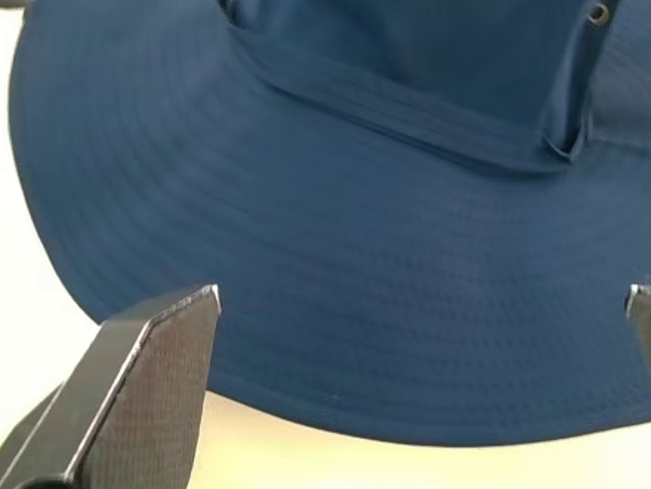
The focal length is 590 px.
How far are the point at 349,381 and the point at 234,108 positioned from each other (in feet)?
0.293

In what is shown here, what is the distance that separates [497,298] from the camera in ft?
0.490

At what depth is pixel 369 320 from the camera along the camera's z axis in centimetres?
14.9

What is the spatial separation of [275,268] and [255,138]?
0.147 feet

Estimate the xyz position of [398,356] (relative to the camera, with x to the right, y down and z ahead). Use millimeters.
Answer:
(18, 28, 145)

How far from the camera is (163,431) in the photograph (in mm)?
76

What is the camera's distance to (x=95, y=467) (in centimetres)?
6.0

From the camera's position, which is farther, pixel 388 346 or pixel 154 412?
pixel 388 346

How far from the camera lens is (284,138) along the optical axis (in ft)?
0.551

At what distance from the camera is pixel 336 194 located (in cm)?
16.3

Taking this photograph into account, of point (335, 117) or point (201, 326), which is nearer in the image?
point (201, 326)

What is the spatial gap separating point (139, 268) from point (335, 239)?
0.167 feet

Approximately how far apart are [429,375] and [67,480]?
3.96 inches

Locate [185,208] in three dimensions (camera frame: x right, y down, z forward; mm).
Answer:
(-38, -10, 162)

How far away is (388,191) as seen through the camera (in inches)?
6.42

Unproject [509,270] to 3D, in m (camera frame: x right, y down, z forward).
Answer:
(0.048, 0.007, 0.151)

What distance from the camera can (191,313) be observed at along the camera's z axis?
0.089 metres

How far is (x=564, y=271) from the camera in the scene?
0.496ft
